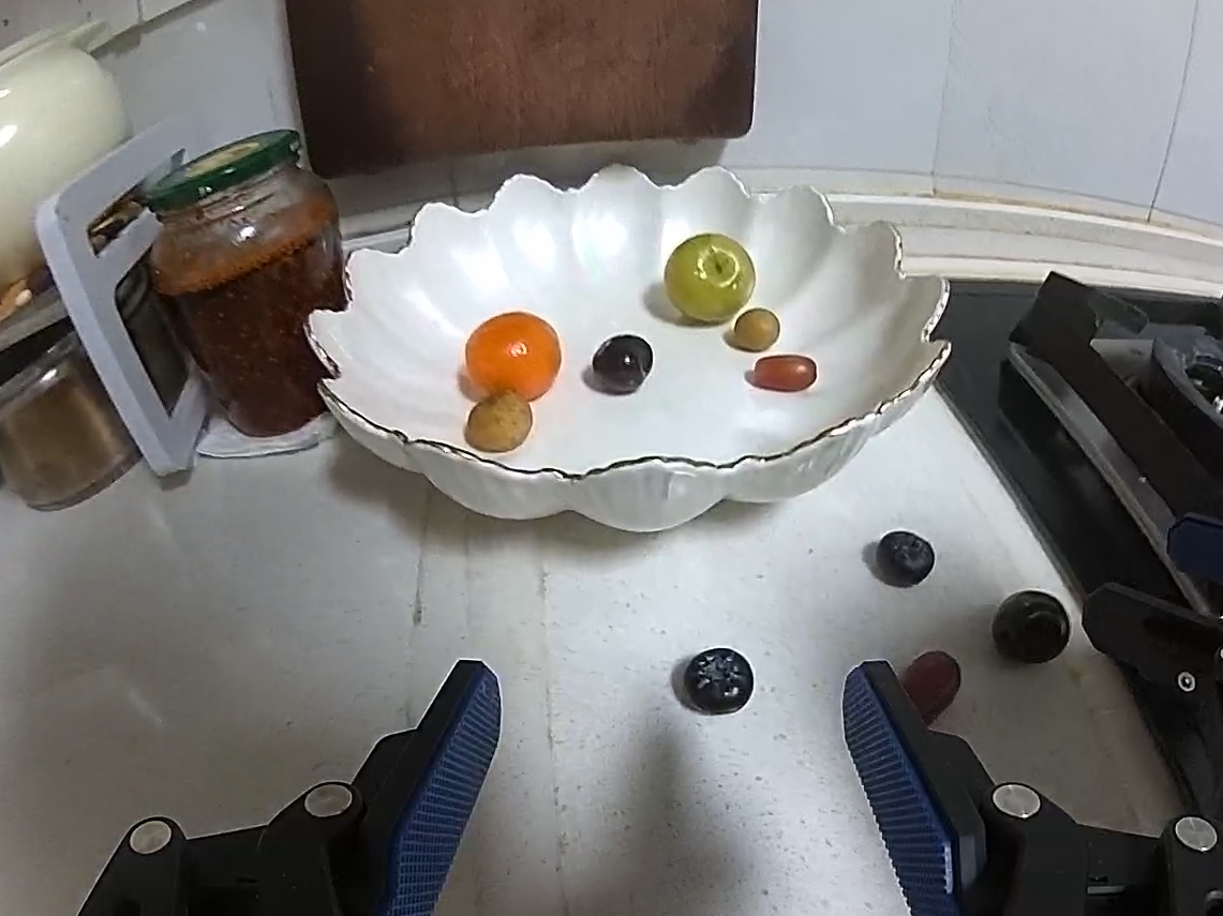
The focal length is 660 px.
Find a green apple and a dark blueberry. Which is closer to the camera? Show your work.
Green apple: at (711, 274), depth ~ 32.1 cm
Dark blueberry: at (717, 680), depth ~ 19.9 cm
Depths: 19.9 < 32.1
Closer to the camera: dark blueberry
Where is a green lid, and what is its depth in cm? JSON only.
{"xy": [247, 158], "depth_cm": 21.5}
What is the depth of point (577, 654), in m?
0.220
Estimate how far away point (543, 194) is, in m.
0.366
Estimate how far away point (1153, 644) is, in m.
0.123
